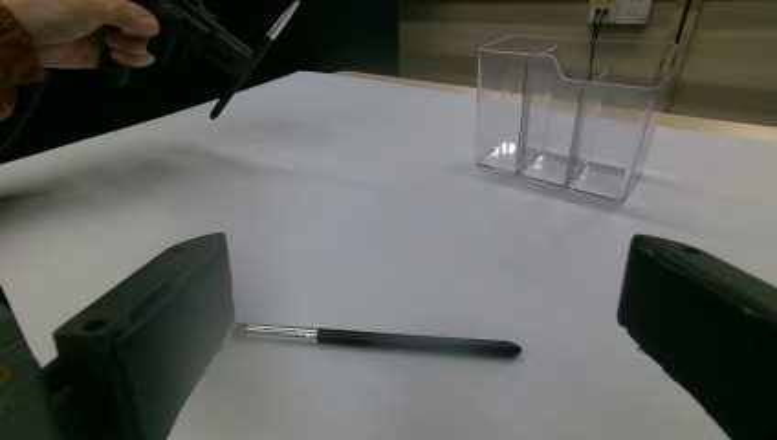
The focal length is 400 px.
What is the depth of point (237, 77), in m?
0.36
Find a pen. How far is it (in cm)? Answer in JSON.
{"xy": [438, 343], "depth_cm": 20.1}
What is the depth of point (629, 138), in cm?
26.8
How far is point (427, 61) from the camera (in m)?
1.80
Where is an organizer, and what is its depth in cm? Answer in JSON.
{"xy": [570, 92], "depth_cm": 27.9}
